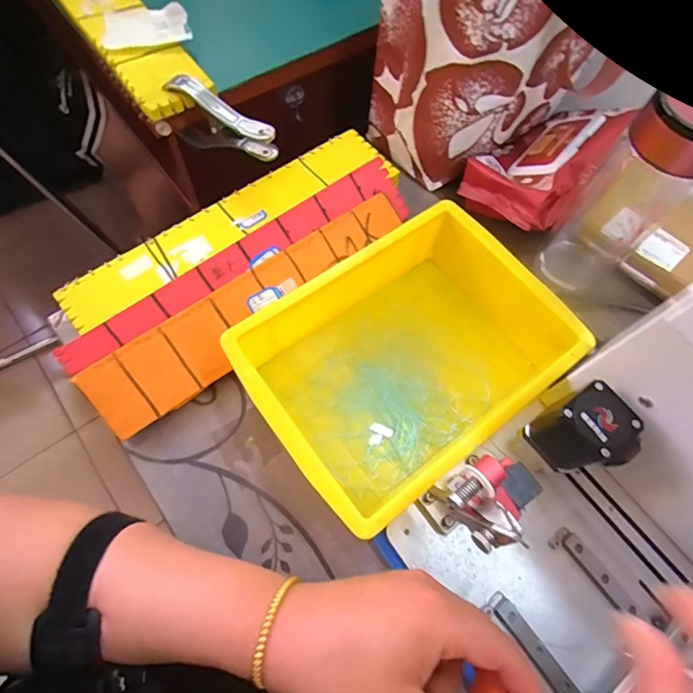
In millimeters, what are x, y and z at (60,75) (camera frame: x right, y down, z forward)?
(-500, -474, 752)

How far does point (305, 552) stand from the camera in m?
0.339

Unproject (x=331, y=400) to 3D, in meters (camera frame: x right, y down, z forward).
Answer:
(-0.013, 0.048, 0.384)

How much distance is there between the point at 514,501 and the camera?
0.776ft

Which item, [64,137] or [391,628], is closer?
[391,628]

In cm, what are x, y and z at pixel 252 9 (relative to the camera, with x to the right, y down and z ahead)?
(-19.5, -70.0, 89.3)

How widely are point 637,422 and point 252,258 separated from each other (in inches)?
12.92

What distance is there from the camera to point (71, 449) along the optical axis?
109.7cm

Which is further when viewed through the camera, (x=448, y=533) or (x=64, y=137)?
(x=64, y=137)

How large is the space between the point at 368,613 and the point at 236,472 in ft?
0.586

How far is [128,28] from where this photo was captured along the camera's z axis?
0.468 m

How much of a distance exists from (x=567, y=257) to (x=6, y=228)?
150.8cm

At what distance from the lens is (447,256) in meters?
0.426

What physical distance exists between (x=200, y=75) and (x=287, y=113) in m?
0.131

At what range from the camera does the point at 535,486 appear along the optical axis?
240 mm

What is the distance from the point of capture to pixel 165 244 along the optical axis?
41.8cm

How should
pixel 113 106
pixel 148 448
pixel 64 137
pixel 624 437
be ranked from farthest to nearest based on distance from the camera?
1. pixel 64 137
2. pixel 113 106
3. pixel 148 448
4. pixel 624 437

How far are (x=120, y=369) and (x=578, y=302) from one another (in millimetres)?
456

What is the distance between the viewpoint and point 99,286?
0.402m

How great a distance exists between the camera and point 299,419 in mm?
373

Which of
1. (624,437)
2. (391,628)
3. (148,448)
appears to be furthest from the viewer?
(148,448)

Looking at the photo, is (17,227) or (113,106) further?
(17,227)

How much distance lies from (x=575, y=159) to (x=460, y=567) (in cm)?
37.9
